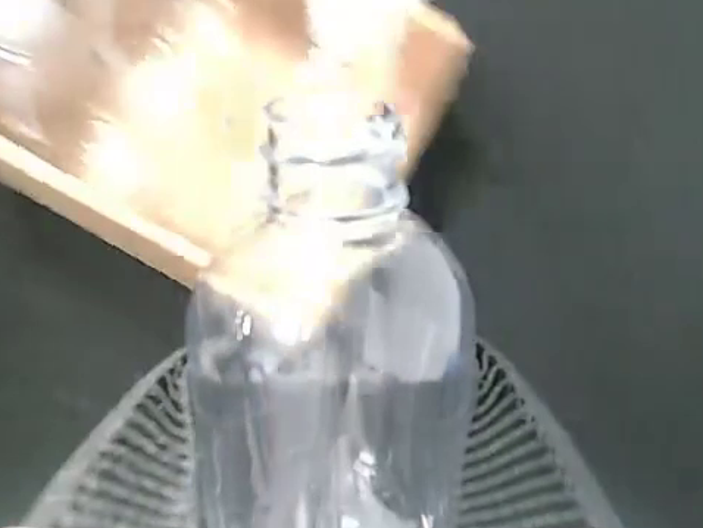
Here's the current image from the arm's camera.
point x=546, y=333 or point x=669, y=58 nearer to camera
Point x=546, y=333
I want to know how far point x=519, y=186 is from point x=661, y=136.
3.2 inches
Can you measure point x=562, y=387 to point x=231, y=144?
7.4 inches
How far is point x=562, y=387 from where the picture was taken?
11.5 inches
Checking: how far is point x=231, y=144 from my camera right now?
12.4 inches
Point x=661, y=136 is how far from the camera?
13.2 inches
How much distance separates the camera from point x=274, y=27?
13.1 inches
